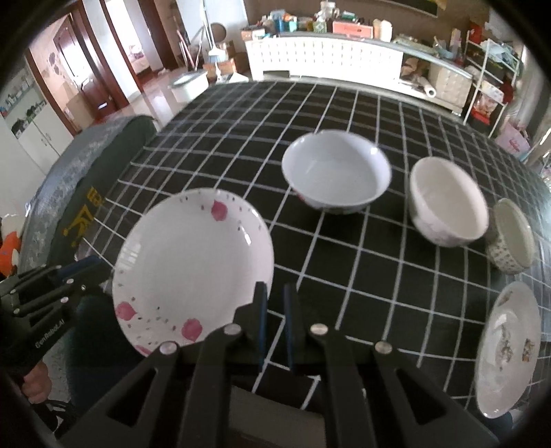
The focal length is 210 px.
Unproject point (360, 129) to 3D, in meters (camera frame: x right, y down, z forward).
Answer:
(0.146, -0.179, 0.309)

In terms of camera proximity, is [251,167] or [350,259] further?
[251,167]

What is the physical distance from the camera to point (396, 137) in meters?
0.292

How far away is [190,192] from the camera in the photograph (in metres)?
0.222

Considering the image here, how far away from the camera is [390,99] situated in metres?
0.357

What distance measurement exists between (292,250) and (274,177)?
107mm

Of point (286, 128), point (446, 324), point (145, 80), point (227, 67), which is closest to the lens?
point (446, 324)

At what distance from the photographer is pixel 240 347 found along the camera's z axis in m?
0.073

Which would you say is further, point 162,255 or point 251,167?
point 251,167

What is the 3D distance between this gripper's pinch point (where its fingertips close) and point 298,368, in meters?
0.065

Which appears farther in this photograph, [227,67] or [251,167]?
[227,67]

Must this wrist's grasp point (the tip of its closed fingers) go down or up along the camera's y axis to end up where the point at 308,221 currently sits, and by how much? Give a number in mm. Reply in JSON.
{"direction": "up", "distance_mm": 50}

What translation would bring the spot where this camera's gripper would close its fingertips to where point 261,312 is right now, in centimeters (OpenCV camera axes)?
(-0.8, 0.1, -3.4)

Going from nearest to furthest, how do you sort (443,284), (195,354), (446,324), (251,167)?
(195,354) → (446,324) → (443,284) → (251,167)

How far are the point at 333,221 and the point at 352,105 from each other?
11.06 inches

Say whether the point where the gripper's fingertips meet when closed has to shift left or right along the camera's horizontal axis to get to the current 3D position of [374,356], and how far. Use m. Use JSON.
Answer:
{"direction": "right", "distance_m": 0.034}

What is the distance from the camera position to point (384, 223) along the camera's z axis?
0.736 feet

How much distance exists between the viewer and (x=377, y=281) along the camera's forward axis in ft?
0.643

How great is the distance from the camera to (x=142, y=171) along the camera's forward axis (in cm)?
33.2

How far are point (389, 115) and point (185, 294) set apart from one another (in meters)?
0.455

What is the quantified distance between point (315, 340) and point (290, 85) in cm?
52.3

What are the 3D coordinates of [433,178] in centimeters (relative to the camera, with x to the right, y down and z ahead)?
(19.0, -6.7, 19.6)

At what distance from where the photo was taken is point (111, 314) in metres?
0.205

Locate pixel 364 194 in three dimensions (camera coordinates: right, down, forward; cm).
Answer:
(10.0, -4.4, 21.9)

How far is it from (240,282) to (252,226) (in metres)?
0.056

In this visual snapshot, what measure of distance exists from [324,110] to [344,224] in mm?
252

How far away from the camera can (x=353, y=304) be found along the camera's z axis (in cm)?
18.9
